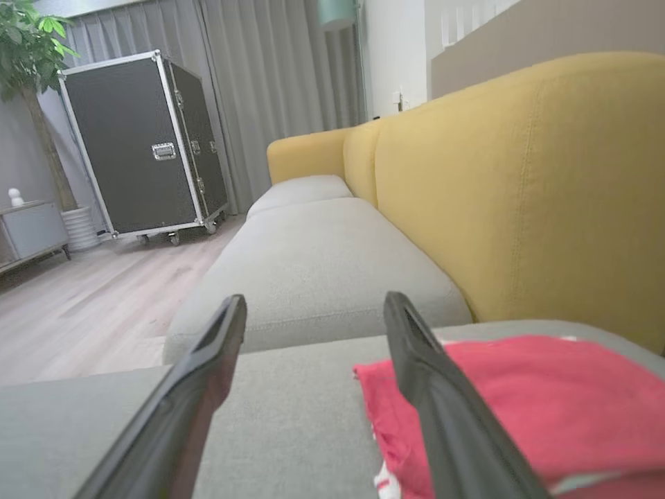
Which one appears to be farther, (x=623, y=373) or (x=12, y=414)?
(x=12, y=414)

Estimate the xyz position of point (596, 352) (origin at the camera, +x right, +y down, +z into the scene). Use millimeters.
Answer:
(197, 77, 257)

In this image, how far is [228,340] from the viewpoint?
0.090 m

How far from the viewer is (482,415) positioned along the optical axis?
0.065m

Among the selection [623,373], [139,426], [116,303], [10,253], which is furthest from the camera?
[10,253]

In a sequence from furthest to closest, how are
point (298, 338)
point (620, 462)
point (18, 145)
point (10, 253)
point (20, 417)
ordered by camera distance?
point (18, 145) > point (10, 253) > point (298, 338) > point (20, 417) > point (620, 462)

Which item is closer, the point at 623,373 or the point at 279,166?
the point at 623,373

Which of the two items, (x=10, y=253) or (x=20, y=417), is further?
(x=10, y=253)

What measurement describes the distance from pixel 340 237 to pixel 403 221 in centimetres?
29.4

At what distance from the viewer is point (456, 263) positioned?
2.251 feet

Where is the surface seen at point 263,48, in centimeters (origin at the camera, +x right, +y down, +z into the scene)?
(-65.4, -188.7, 330.3)

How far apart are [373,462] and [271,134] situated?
140.71 inches

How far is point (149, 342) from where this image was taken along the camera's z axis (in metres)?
1.207

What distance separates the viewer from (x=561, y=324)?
452mm

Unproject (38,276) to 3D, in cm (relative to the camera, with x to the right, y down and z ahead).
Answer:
(-213.2, 18.6, 229.3)

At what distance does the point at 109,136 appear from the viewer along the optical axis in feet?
7.647

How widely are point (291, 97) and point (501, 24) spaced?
8.841 feet

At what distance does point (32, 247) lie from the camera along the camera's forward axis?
224.3 centimetres

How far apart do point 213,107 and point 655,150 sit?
3550 mm

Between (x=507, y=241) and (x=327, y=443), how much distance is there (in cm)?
42.3

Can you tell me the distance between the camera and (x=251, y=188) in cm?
362.0

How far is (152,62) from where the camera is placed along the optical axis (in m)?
2.229

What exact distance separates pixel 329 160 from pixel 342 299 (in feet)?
7.449
